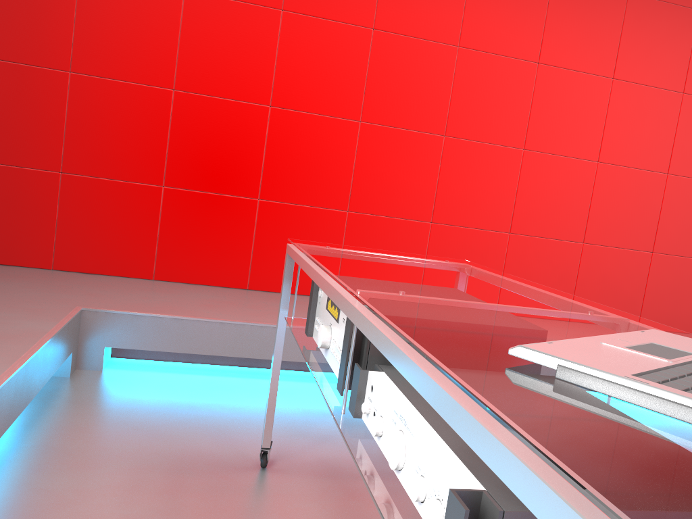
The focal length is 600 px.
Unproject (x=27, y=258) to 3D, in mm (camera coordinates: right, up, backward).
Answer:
(-1620, 5, -3047)

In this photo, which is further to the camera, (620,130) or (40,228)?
(620,130)

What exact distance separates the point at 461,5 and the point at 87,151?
2163mm

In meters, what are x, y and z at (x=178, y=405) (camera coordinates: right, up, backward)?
(-0.61, -0.53, -2.18)

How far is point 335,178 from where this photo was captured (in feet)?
10.9

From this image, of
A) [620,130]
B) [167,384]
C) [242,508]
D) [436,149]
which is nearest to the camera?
[242,508]

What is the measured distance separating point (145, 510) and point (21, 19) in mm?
2523

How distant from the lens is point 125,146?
3075 mm

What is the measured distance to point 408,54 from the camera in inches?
131

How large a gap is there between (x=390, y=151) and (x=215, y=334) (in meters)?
1.50

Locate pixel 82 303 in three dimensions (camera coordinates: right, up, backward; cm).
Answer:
(-108, -18, -246)

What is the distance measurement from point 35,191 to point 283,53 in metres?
1.45

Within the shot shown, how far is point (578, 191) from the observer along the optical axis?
3.64m

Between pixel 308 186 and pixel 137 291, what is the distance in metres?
1.06

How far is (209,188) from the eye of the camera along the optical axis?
10.5 ft

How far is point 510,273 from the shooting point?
3619mm

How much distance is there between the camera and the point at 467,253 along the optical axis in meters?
3.54

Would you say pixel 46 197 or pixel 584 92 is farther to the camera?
pixel 584 92

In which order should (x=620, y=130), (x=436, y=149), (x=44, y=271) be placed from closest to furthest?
(x=44, y=271) → (x=436, y=149) → (x=620, y=130)

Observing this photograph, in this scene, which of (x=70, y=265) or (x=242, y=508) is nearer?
(x=242, y=508)

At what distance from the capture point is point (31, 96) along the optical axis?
2955 millimetres

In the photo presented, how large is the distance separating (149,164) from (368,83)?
1254 mm

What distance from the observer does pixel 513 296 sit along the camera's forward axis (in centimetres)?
111
